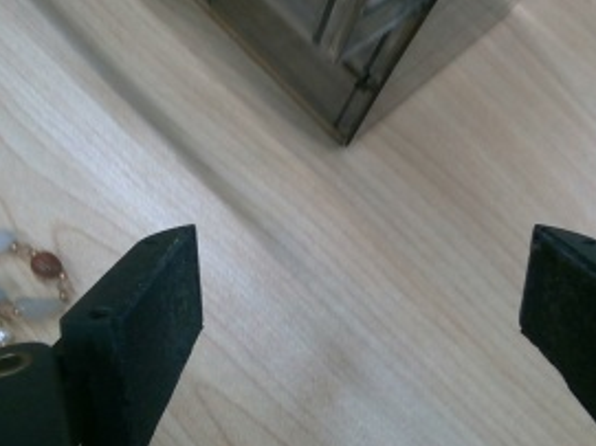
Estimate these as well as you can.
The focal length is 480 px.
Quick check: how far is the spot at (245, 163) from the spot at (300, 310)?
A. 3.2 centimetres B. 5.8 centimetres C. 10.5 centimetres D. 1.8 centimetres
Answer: B
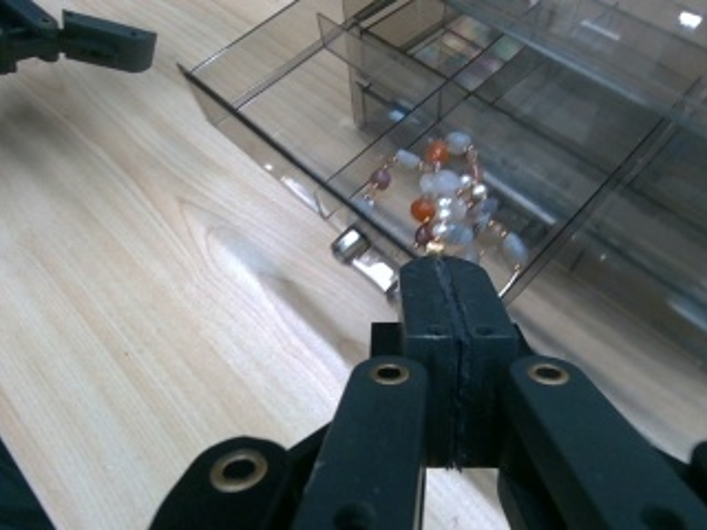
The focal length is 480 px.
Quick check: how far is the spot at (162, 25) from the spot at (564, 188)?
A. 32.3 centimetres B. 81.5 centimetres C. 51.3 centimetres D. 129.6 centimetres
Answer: A
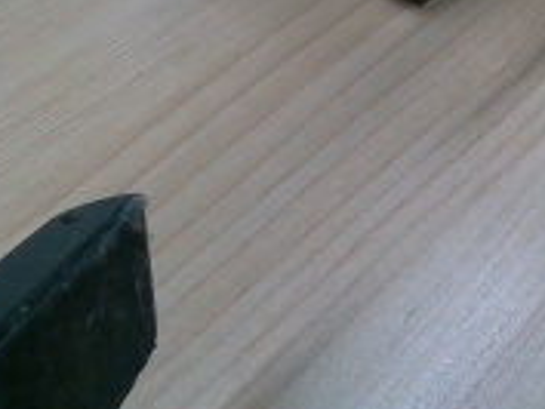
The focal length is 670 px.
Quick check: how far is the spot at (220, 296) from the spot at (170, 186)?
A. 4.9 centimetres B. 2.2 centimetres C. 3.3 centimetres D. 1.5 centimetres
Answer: C
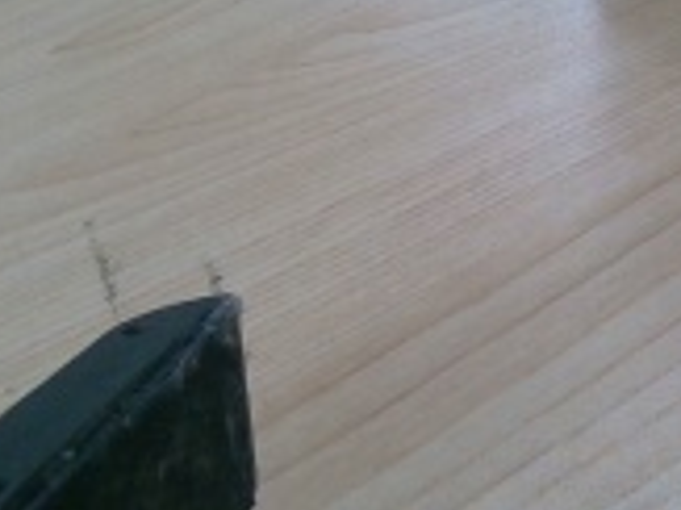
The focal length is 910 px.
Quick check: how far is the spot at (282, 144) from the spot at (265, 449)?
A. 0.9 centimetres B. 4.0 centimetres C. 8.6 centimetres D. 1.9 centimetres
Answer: C
